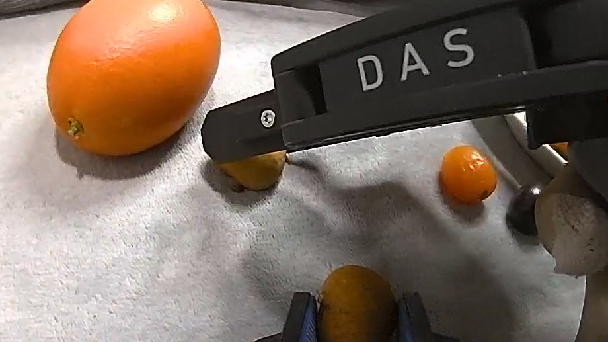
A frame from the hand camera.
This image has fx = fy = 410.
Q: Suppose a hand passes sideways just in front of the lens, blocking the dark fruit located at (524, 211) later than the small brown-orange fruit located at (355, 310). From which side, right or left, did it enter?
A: Left
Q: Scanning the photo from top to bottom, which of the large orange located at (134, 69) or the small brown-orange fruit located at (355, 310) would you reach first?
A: The large orange
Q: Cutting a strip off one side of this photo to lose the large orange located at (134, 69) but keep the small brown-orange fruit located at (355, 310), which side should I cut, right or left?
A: Left
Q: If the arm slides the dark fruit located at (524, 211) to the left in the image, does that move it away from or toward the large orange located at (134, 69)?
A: Toward
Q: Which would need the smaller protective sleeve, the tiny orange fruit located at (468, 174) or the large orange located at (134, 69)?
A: The tiny orange fruit
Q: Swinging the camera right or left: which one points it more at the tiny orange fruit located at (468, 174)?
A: Right
